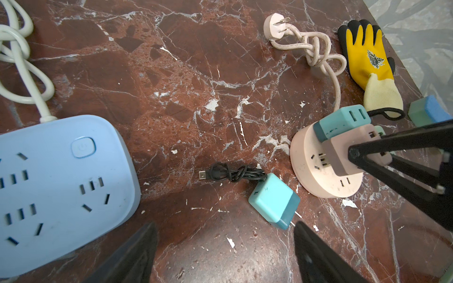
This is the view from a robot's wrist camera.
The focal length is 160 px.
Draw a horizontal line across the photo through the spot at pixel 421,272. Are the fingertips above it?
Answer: Yes.
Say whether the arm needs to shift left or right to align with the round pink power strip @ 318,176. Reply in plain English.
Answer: To bring the tool in line with the round pink power strip @ 318,176, nudge it right.
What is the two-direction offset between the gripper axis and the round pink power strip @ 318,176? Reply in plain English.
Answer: In the end effector's frame, pointing the fingers straight at the round pink power strip @ 318,176 calls for a shift of 118 mm to the right and 39 mm down.
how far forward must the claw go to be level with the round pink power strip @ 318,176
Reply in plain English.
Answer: Moving straight along its axis, the tool tip reaches the level of the round pink power strip @ 318,176 after 97 mm.
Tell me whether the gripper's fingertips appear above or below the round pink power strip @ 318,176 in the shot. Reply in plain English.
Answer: In the shot, the gripper's fingertips are below the round pink power strip @ 318,176.
